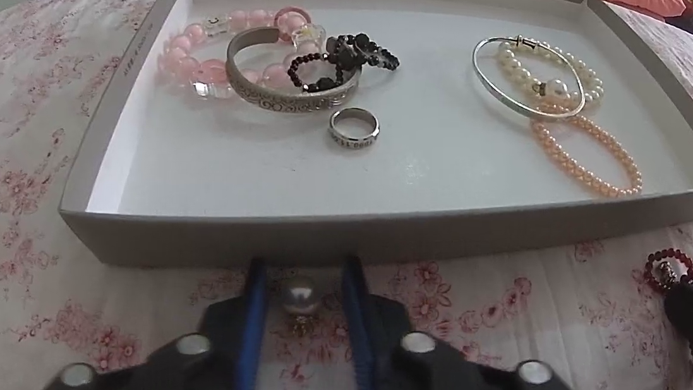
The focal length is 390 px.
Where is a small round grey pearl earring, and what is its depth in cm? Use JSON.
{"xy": [299, 293], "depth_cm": 11.6}
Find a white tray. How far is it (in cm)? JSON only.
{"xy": [175, 179], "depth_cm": 15.4}
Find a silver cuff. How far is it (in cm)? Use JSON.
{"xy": [270, 99], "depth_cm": 16.5}
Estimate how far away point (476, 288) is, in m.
0.124
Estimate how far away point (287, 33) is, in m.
0.203
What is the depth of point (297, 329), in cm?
11.7
